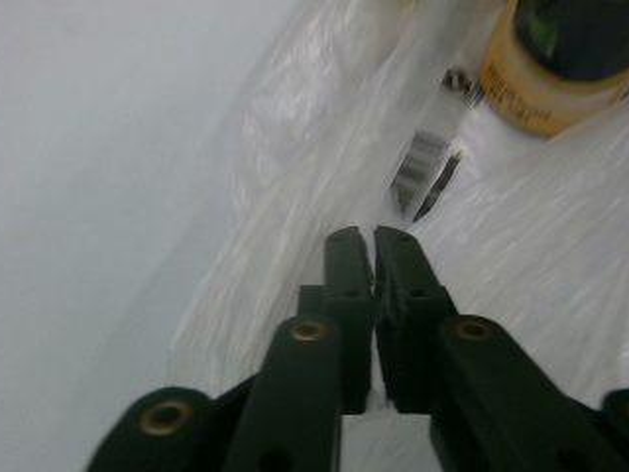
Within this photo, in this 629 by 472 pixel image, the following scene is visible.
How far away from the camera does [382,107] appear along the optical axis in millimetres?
164

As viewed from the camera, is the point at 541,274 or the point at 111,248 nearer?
the point at 541,274

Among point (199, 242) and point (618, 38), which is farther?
point (199, 242)

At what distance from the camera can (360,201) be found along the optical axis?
15.0cm

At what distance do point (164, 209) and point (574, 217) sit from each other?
0.481 ft

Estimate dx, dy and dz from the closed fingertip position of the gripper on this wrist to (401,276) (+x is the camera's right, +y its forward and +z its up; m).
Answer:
(0.004, -0.030, 0.000)

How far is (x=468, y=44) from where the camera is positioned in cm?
17.6

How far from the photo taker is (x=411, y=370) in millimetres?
76

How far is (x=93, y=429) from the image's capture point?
13.7cm

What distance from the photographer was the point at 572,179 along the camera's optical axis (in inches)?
5.80

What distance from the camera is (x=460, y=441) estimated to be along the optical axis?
6.2 cm

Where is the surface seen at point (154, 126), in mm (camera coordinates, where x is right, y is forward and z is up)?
(-67, 180, 46)

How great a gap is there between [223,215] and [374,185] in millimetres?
58

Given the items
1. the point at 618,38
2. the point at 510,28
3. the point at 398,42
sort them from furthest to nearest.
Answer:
the point at 398,42
the point at 510,28
the point at 618,38

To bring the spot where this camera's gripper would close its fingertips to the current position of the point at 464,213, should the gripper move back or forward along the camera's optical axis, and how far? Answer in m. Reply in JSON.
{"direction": "forward", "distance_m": 0.037}

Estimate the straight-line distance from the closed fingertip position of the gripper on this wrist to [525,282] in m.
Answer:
0.056

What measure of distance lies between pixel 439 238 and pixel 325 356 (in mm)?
94

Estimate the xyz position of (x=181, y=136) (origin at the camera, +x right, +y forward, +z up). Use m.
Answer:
(-0.054, 0.177, 0.041)

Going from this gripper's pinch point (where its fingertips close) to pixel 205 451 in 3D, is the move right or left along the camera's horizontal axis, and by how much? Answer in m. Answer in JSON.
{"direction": "left", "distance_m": 0.027}

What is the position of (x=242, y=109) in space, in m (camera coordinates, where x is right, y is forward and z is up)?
(-0.030, 0.181, 0.053)

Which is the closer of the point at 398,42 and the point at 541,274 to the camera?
the point at 541,274

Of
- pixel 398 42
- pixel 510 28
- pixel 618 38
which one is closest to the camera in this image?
pixel 618 38

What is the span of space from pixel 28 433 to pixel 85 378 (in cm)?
2.2

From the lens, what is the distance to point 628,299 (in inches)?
4.88

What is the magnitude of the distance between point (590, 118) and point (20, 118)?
0.749ft

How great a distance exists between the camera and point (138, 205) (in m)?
0.166

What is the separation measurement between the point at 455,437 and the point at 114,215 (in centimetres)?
14.6
